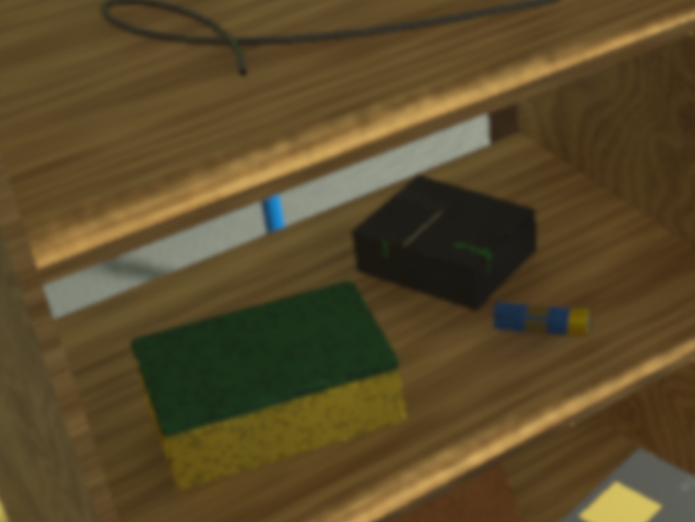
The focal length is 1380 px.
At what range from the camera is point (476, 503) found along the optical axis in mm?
847

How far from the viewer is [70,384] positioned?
1.658 feet

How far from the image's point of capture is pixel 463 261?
73.0cm

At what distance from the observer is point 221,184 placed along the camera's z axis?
0.511 meters

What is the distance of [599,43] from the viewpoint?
1.878ft

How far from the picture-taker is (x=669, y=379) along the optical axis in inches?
33.08
